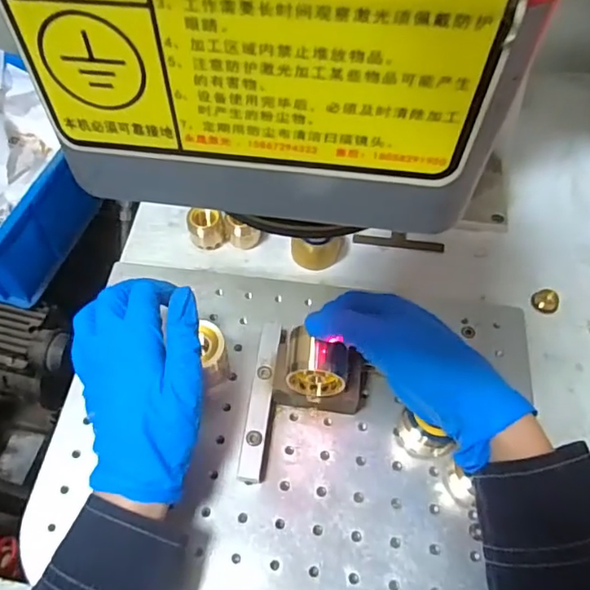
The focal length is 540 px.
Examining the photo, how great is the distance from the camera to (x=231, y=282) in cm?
45.7

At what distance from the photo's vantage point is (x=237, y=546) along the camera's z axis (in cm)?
34.0

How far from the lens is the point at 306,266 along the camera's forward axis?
0.471 m

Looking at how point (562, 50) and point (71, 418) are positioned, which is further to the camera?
point (562, 50)

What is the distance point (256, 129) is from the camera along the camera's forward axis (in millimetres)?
109

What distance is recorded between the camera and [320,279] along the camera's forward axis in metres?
0.467

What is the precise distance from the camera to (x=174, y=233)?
0.483m

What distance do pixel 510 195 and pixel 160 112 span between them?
1.572 feet

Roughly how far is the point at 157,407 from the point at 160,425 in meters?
0.011

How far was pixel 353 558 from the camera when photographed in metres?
0.338

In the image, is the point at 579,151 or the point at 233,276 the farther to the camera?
the point at 579,151

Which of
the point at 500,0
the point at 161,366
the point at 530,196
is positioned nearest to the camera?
the point at 500,0

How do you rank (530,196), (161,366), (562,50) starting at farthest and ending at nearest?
(562,50) > (530,196) > (161,366)

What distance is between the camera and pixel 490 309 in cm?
45.3

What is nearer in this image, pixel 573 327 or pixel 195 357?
pixel 195 357

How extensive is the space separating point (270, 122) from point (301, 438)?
0.306 meters

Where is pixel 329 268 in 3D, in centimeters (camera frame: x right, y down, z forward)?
(2.9, -2.2, 47.2)

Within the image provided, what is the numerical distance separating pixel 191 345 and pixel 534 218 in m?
0.354

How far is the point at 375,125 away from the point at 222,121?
30mm

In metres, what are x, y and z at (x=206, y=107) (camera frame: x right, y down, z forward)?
(-0.017, -0.036, 0.105)

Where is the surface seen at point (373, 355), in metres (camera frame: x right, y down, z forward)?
(0.046, 0.036, 0.323)

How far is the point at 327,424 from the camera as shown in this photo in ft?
1.271

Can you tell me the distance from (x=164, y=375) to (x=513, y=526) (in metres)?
0.207
